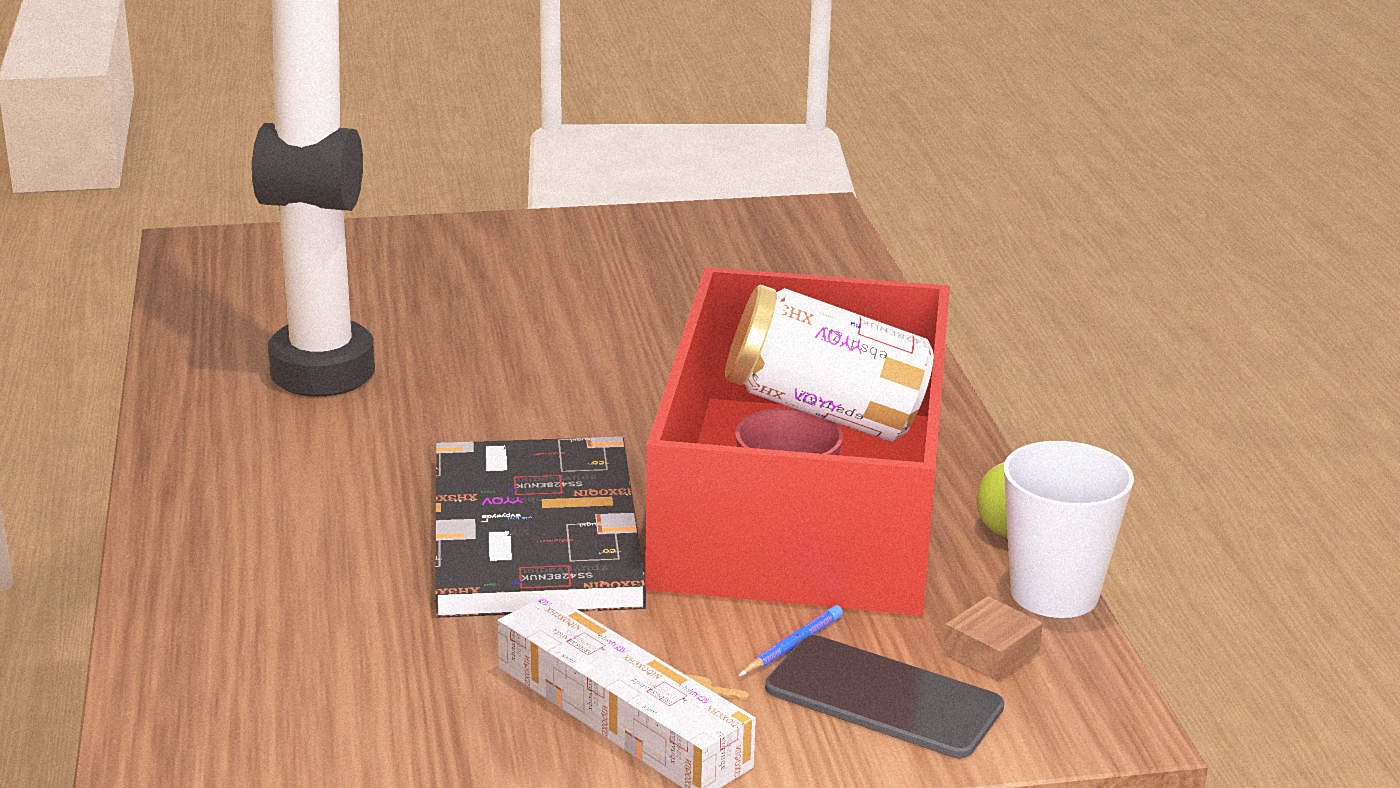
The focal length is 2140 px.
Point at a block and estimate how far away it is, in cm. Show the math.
Pixel: (992, 638)
Edges: (954, 619), (1030, 657)
Apparent size = √((1030 − 954)² + (657 − 619)²) = 85 px
Actual size ≈ 5.8 cm
Distance from the camera = focal length × actual size / apparent size = 2140 × 5.8 / 85 = 146.0 cm
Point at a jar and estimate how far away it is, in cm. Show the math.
Pixel: (830, 362)
Edges: (737, 330), (923, 395)
Apparent size = √((923 − 737)² + (395 − 330)²) = 197 px
Actual size ≈ 14.4 cm
Distance from the camera = focal length × actual size / apparent size = 2140 × 14.4 / 197 = 156.4 cm
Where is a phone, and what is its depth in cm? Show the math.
Pixel: (886, 696)
Edges: (782, 661), (988, 729)
Apparent size = √((988 − 782)² + (729 − 661)²) = 217 px
Actual size ≈ 14.9 cm
Distance from the camera = focal length × actual size / apparent size = 2140 × 14.9 / 217 = 146.9 cm
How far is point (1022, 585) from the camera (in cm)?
152.6
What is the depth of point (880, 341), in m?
1.572
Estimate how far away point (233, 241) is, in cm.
207.1
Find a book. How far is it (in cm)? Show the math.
Pixel: (535, 526)
Edges: (436, 530), (636, 522)
Apparent size = √((636 − 436)² + (530 − 522)²) = 200 px
Actual size ≈ 14.7 cm
Distance from the camera = focal length × actual size / apparent size = 2140 × 14.7 / 200 = 157.3 cm
